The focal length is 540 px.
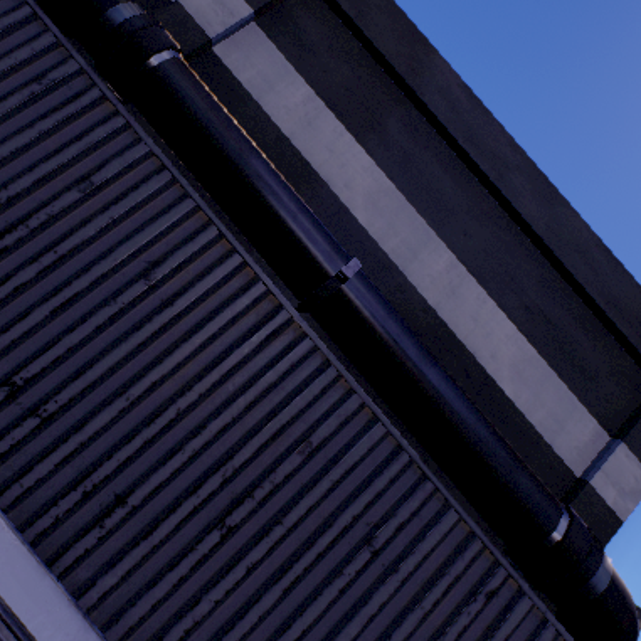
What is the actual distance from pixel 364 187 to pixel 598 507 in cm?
681

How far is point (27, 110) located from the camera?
3743 mm

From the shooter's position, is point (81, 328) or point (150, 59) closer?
point (81, 328)

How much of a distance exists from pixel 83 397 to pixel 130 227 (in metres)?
1.27

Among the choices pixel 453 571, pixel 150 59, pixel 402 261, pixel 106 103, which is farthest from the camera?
pixel 402 261

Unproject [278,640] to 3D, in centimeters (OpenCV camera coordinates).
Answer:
(-31, 215, 378)

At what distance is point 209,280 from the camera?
395 cm

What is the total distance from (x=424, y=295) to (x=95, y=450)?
7.18m

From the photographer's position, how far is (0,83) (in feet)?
12.2

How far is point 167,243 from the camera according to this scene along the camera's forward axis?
3.93 meters

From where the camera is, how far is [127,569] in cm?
355

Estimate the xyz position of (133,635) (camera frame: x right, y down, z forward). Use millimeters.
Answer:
(-1237, 2047, 3549)

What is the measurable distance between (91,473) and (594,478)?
9108mm

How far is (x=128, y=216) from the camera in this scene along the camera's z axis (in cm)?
386

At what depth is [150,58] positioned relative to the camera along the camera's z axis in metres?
7.32

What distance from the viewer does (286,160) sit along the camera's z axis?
9378 millimetres

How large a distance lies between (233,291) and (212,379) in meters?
0.67

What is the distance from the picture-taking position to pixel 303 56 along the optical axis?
9.75 metres

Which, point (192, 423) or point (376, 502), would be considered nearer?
point (192, 423)

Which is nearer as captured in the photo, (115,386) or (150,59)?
(115,386)

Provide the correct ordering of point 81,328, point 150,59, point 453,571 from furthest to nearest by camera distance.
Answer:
point 150,59 → point 453,571 → point 81,328

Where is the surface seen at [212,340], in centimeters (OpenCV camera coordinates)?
(-81, 14, 393)

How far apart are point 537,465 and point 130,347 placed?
8365 mm
